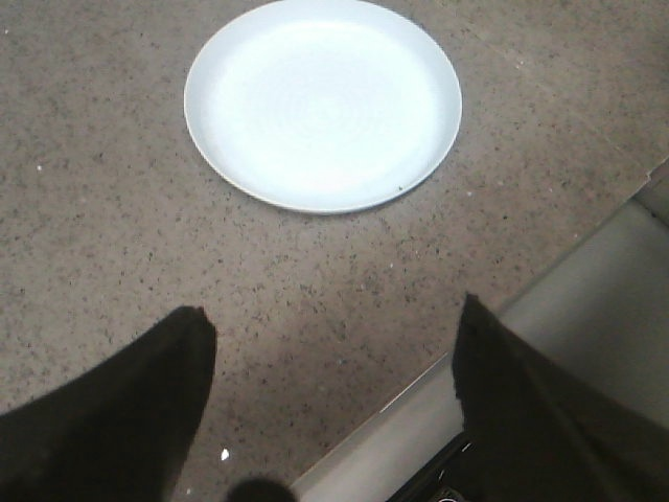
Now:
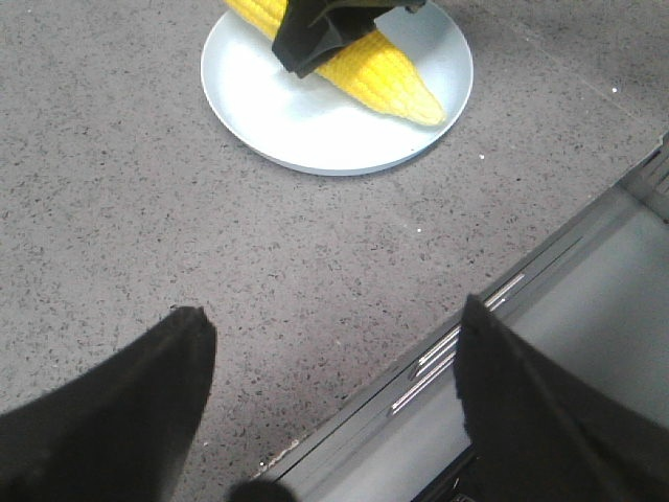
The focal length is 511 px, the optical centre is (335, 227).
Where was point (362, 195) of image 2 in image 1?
[348, 233]
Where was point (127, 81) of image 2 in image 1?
[109, 108]
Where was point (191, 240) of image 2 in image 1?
[174, 281]
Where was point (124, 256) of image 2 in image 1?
[106, 299]
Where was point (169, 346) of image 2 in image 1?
on the gripper
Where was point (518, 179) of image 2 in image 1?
[505, 217]
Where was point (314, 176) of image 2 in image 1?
[299, 213]
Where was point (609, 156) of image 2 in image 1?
[597, 193]
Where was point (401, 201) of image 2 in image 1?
[388, 240]
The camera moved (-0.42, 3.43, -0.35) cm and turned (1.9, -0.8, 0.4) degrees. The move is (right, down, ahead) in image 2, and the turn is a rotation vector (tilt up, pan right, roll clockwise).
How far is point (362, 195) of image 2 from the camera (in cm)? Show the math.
Same point in image 1: (348, 233)
Lens distortion: small
Without the rotation = (348, 233) rotated by (-1.9, 0.8, -0.4) degrees = (355, 250)
Disparity in y = 250 − 195 = 55 px
Pixels from centre = 250 − 227 = 23 px
Depth = (focal length × move down − pixels from centre × move ahead) / disparity = (511 × 3.43 − 23 × (-0.35)) / 55 = (1752.73 − (-8.05)) / 55 = 1760.78 / 55 = 32.0 cm
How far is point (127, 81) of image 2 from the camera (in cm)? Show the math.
Same point in image 1: (109, 108)
Lens distortion: small
Without the rotation = (109, 108) rotated by (-1.9, 0.8, -0.4) degrees = (118, 128)
Disparity in y = 128 − 81 = 47 px
Pixels from centre = 128 − 227 = -99 px
Depth = (focal length × move down − pixels from centre × move ahead) / disparity = (511 × 3.43 − (-99) × (-0.35)) / 47 = (1752.73 − 34.65) / 47 = 1718.08 / 47 = 36.6 cm
